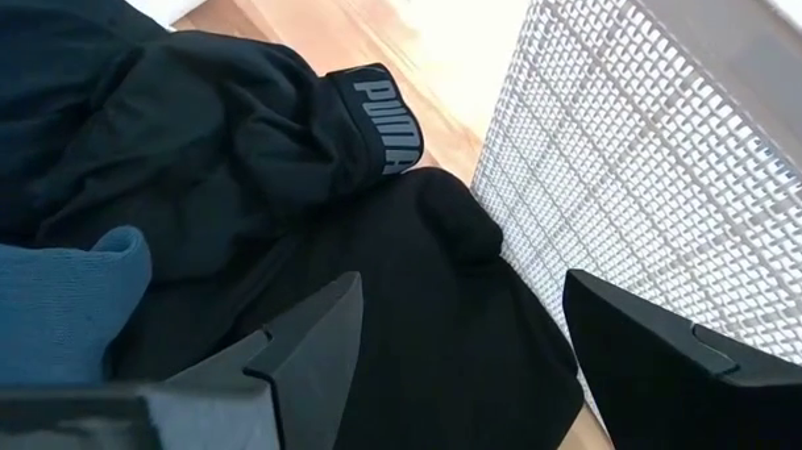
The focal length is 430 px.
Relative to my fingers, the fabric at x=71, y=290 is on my left.
